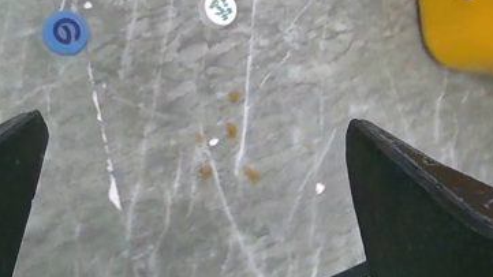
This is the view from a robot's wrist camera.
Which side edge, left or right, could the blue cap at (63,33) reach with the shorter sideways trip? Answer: Left
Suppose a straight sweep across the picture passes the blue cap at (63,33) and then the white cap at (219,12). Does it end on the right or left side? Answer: Right
